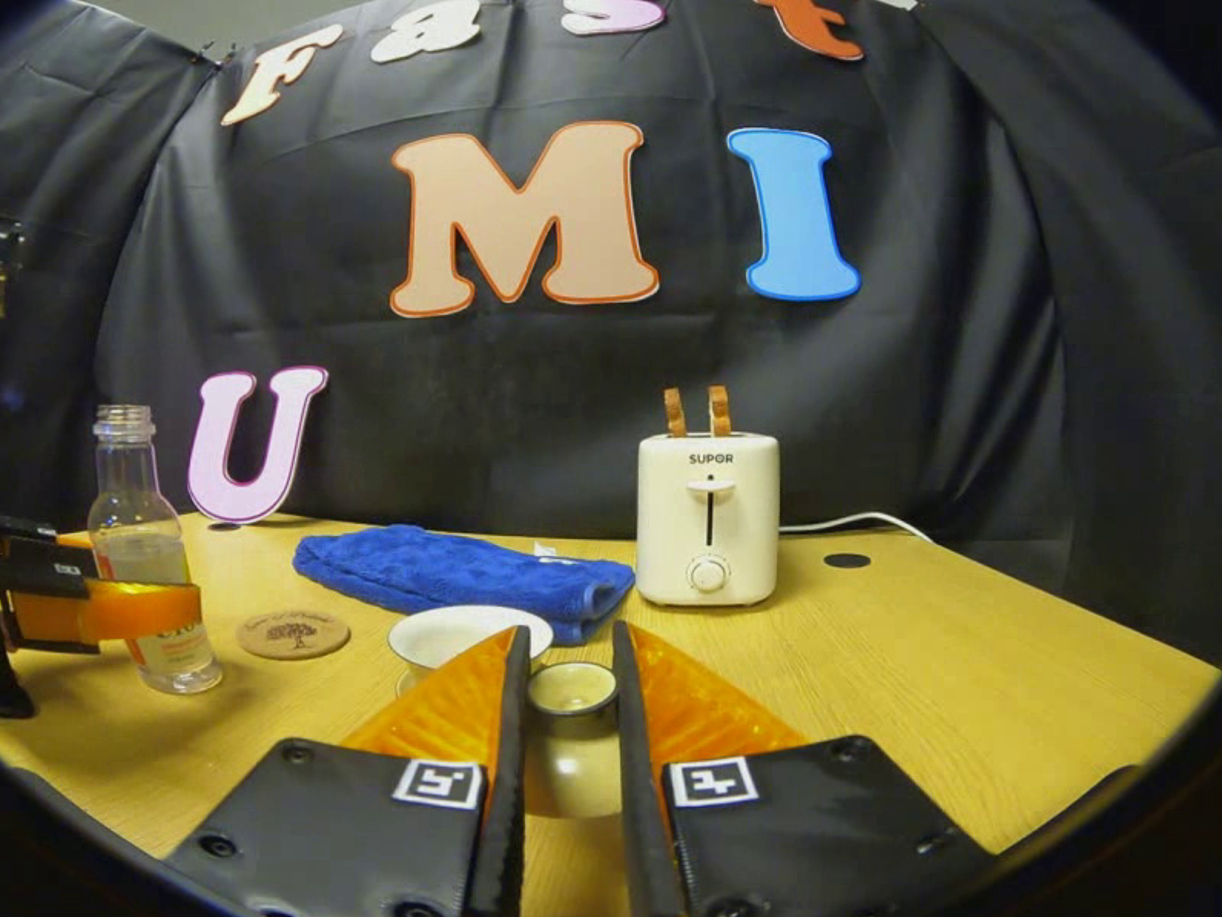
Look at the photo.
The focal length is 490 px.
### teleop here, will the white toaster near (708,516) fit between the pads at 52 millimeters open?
No.

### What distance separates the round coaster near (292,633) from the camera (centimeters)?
About 31.4 centimeters.

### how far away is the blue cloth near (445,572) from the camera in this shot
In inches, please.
About 17.7 inches.

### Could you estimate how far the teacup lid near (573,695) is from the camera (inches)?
About 4.5 inches.

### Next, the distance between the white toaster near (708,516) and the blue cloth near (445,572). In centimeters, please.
About 25.6 centimeters.

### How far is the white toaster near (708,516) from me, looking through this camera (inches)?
About 16.0 inches.

